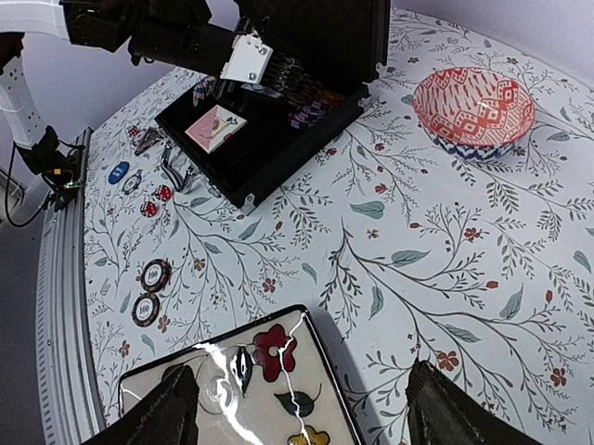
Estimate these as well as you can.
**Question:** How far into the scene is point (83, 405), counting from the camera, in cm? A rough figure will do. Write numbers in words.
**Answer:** Twenty-seven centimetres.

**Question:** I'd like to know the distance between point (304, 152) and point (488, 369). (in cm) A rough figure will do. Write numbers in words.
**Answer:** Twenty-seven centimetres.

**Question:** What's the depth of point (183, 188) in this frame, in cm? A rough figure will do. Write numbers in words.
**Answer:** Forty centimetres.

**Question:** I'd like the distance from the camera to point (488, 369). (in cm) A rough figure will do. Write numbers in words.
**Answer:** Eighteen centimetres.

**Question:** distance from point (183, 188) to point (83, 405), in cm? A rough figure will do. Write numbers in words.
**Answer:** Thirty-one centimetres.

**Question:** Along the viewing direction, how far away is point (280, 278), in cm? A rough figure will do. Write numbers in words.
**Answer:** Twenty-eight centimetres.

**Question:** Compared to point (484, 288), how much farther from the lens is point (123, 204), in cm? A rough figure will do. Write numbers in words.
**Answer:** Twenty-two centimetres.

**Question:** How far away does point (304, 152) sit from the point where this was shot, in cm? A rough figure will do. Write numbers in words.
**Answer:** Thirty-three centimetres.

